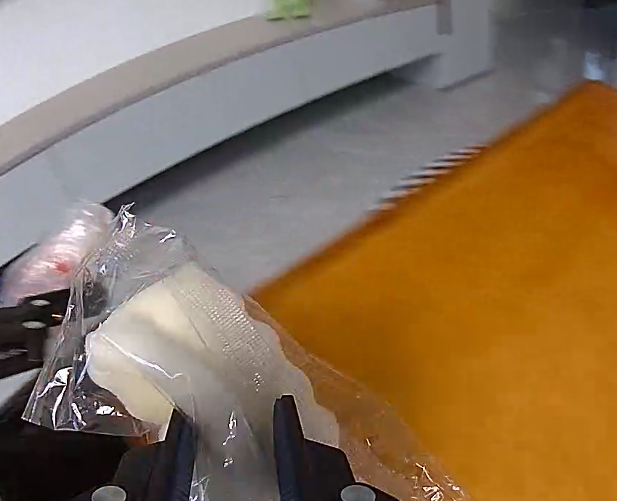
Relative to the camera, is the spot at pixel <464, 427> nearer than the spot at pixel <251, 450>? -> No
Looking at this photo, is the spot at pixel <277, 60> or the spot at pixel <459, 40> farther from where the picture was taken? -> spot at pixel <459, 40>
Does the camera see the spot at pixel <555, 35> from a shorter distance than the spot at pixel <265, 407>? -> No
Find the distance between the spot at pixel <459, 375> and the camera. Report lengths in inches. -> 9.4
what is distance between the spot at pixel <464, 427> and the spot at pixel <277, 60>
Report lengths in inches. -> 38.7
